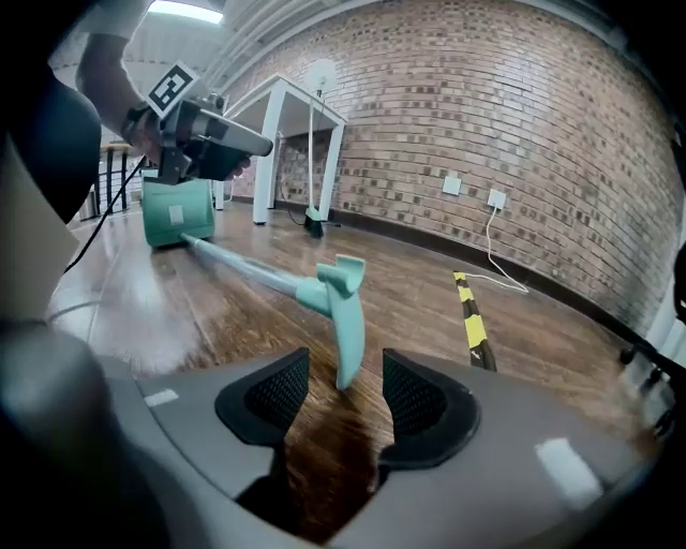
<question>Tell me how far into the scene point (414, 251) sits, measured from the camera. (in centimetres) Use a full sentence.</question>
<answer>Point (414, 251) appears at a camera distance of 75.0 centimetres.</answer>
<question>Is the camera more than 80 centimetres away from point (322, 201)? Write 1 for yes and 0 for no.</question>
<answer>1</answer>
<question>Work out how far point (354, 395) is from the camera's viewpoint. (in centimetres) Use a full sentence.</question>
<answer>Point (354, 395) sits 12.8 centimetres from the camera.</answer>
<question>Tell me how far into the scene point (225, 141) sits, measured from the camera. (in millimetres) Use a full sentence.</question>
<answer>The distance between the lens and point (225, 141) is 129 millimetres.</answer>
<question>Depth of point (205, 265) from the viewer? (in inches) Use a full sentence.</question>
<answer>The range from the camera to point (205, 265) is 11.3 inches.</answer>
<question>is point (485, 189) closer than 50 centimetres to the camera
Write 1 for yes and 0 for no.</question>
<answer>0</answer>
